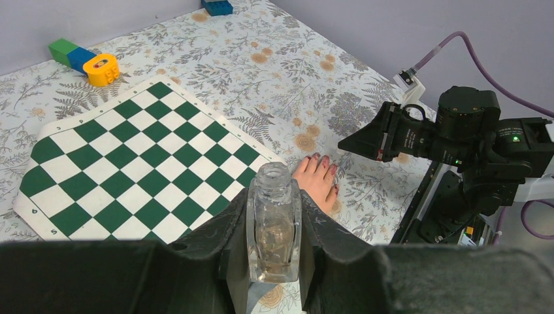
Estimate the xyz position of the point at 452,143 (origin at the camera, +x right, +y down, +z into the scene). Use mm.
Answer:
(260, -24, 415)

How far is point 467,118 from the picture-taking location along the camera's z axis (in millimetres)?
364

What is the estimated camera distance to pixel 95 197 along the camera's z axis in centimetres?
41.3

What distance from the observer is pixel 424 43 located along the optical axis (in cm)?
70.2

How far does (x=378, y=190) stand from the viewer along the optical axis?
55.2cm

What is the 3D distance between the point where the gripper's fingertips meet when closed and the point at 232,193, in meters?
0.332

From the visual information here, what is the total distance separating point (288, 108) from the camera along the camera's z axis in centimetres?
61.9

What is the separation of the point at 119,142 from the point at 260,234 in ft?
1.484

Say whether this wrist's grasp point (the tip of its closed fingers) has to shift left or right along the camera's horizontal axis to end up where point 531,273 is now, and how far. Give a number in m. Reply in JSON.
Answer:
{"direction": "right", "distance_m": 0.031}

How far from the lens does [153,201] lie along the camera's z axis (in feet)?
1.412

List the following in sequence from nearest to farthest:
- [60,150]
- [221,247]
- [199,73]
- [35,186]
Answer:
[221,247] → [35,186] → [60,150] → [199,73]

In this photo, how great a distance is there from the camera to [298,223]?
10.8cm

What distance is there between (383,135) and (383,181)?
0.440 ft

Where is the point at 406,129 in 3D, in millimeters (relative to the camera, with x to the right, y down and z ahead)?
(205, -49, 449)

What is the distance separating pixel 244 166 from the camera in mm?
506

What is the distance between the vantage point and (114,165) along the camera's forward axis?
0.447 meters

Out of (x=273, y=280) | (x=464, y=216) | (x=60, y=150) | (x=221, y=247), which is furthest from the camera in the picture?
(x=464, y=216)

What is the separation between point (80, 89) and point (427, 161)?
727 mm

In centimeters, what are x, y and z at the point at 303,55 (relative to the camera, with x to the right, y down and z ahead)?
(6.7, -27.8, 74.6)

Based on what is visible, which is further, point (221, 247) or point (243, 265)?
point (243, 265)

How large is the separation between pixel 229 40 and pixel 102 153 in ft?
1.374

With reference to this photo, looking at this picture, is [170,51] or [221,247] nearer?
[221,247]

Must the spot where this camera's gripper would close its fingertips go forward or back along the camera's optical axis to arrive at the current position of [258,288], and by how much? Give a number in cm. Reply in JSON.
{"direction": "forward", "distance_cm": 20.1}

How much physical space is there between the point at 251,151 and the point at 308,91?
0.776 feet

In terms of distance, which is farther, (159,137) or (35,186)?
(159,137)

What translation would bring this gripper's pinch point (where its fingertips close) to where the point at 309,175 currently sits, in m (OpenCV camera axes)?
(0.055, 0.008, 0.334)

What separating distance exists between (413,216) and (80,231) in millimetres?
553
